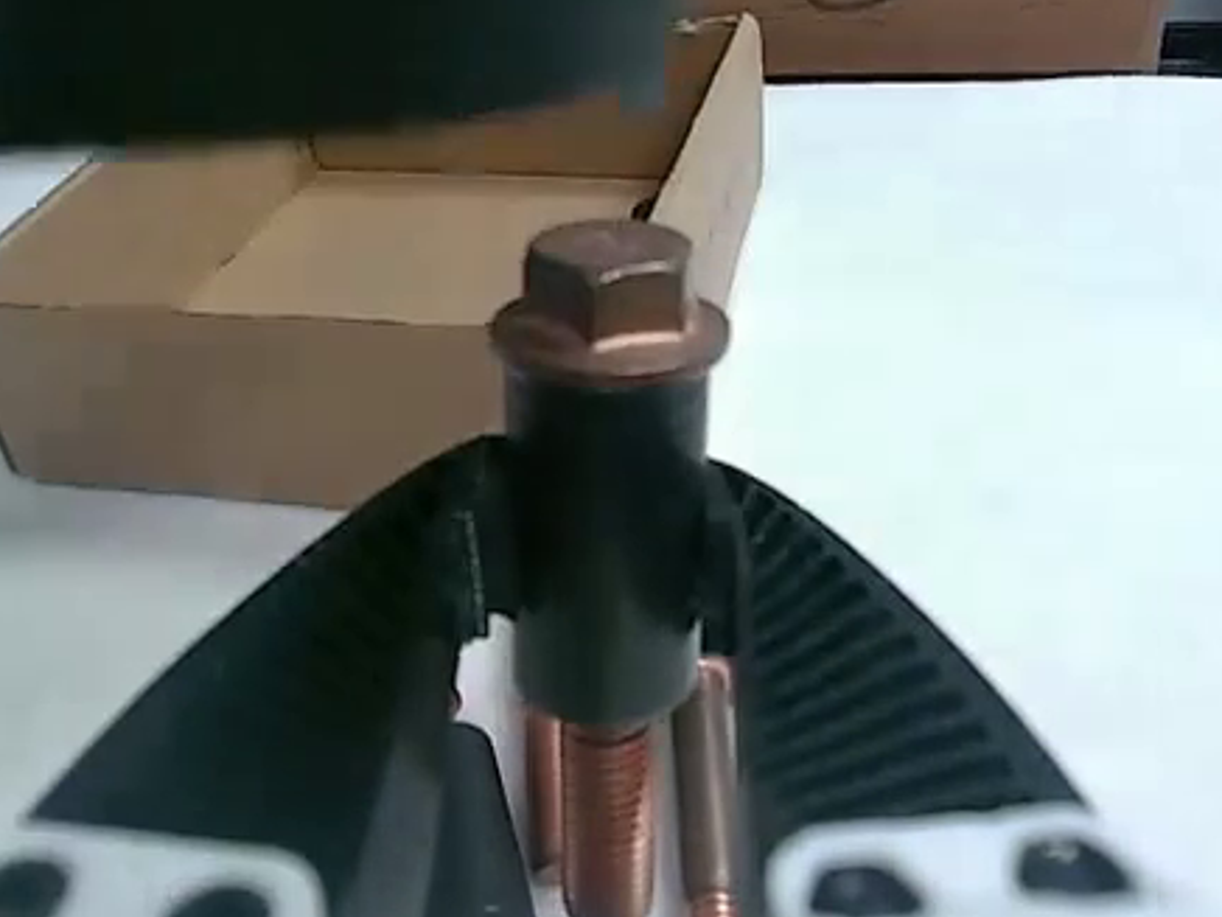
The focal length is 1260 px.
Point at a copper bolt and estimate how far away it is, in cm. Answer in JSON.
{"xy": [609, 789], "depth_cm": 14.2}
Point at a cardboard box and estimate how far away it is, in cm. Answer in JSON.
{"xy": [242, 323], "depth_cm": 24.8}
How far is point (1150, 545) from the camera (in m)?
0.245
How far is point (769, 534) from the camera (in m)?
0.120
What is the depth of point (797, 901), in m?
0.073
